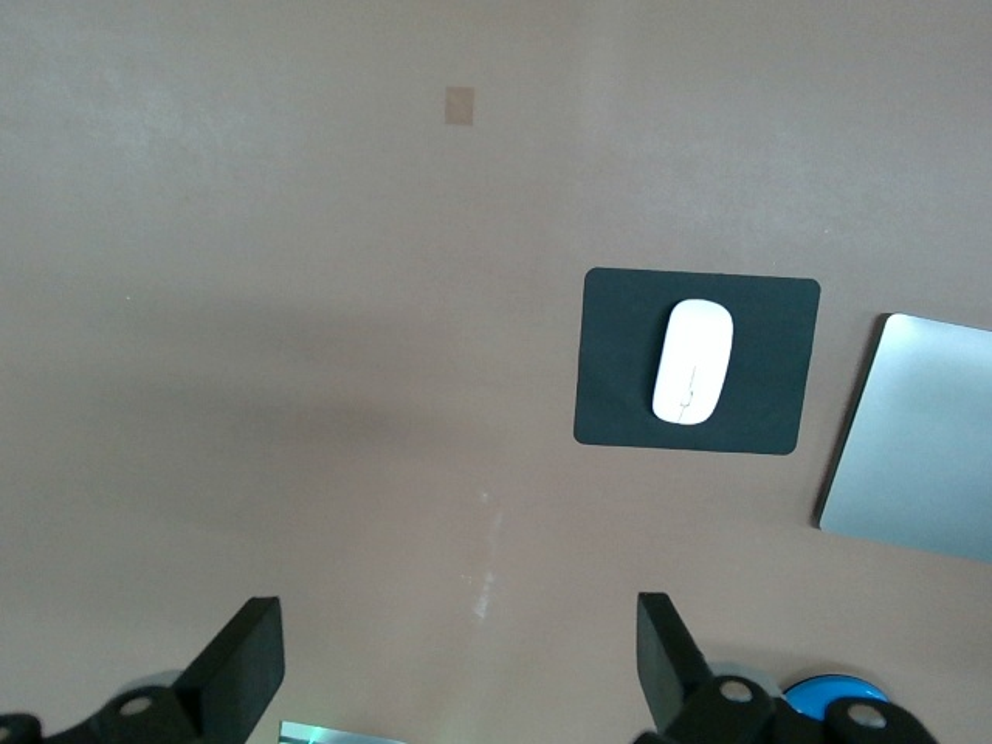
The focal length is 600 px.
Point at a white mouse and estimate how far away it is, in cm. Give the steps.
Position in the image: (701, 324)
Edge pixels: (682, 423), (706, 301)
Size in the image = sqrt((706 - 682)^2 + (423 - 301)^2) = 124 px
Physical size ≈ 11.1 cm
Distance from the camera = focal length * physical size / size in the image = 600 * 11.1 / 124 = 53.7 cm
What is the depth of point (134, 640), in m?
0.635
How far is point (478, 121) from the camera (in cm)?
50.8
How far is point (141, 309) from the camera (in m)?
0.555
